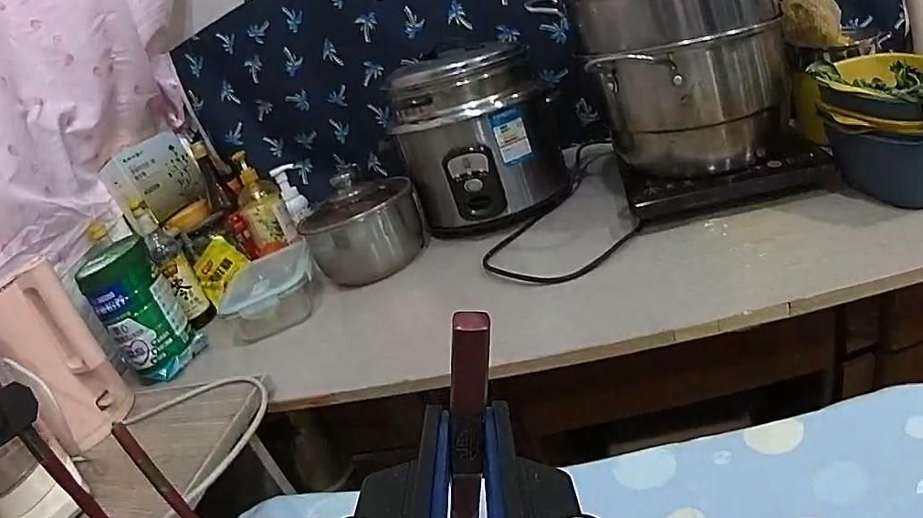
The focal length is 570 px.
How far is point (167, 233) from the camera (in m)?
0.918
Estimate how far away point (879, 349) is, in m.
0.608
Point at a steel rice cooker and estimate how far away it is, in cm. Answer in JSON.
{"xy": [472, 126], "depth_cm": 75.7}
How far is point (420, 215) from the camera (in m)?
0.869
